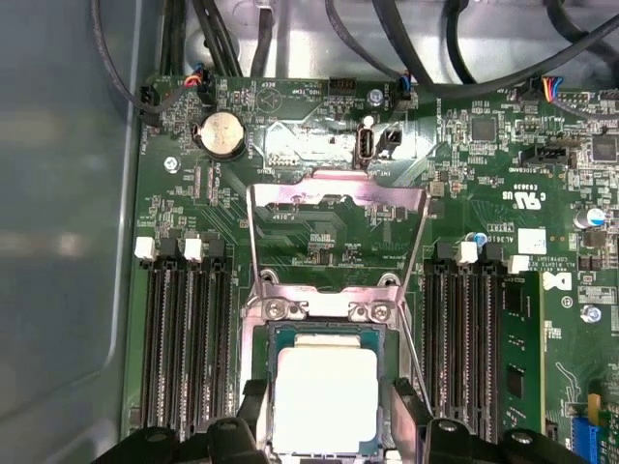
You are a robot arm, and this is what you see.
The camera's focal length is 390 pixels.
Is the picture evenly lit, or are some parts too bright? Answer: It's mostly well lit, but the pale square near the bottom center is washed out.
Depth to the point @ (x=330, y=233), please. Report lengths in mm. A rough figure will do. Answer: 177
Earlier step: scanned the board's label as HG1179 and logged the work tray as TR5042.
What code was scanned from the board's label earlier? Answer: It was HG1179.
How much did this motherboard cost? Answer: The photo can't tell me that.
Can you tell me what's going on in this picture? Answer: A black gripper is positioned around a processor on a green computer motherboard with memory slots on both sides and cables along the top.
